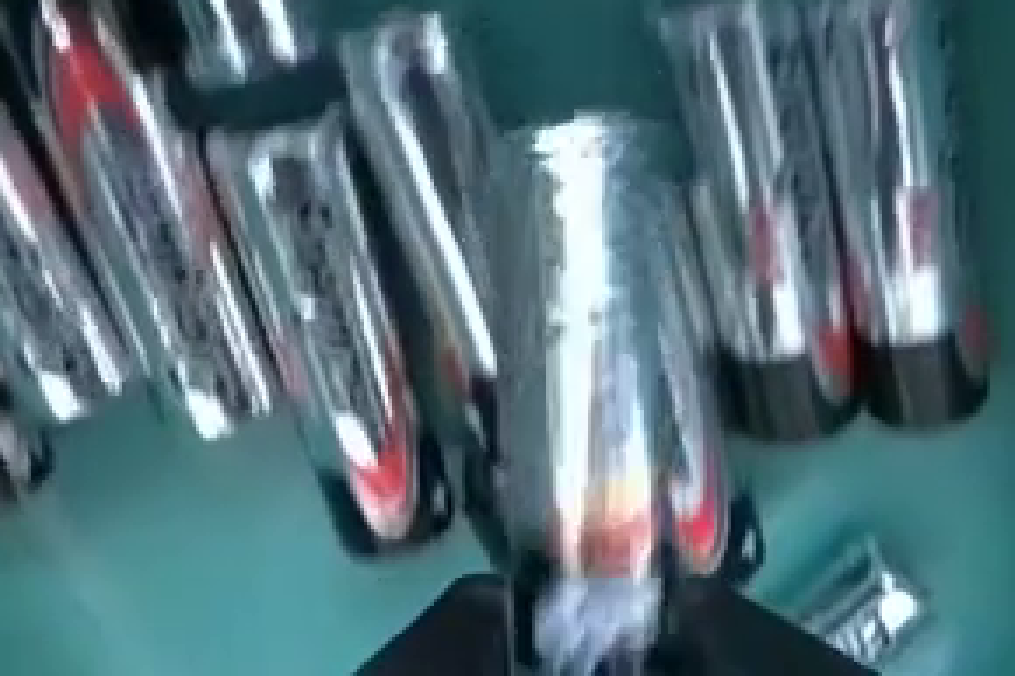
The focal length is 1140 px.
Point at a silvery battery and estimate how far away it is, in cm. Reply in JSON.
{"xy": [285, 173], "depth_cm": 10.4}
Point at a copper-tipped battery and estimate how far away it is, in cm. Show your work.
Position in the image: (127, 159)
Opposite edges: (71, 204), (199, 155)
Size in pixels = sqrt((199 - 71)^2 + (204 - 155)^2) = 137 px
Physical size: about 1.3 cm
Depth = focal length * physical size / size in pixels = 1140 * 1.3 / 137 = 10.8 cm
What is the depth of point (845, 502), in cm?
14.5
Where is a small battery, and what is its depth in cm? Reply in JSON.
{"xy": [883, 40], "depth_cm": 10.4}
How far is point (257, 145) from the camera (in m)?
0.103
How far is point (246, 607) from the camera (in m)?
0.148
